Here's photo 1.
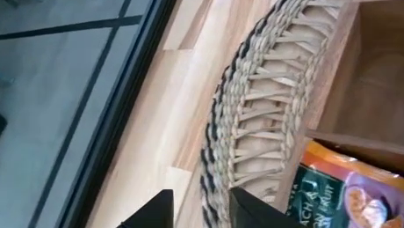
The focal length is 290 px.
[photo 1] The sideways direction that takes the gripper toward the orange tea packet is right.
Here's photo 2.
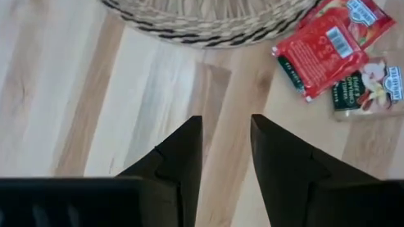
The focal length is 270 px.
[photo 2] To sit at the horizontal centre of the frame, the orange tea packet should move left.
